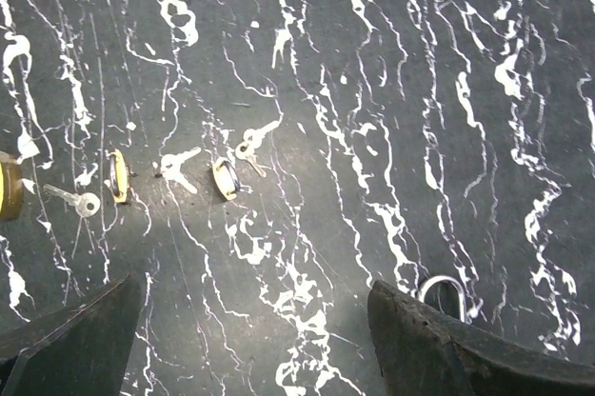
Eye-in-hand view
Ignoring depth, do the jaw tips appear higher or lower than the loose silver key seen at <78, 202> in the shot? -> lower
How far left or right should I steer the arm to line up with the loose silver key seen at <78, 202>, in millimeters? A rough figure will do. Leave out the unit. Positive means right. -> -139
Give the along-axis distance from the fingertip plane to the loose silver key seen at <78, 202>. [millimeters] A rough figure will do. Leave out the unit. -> 143
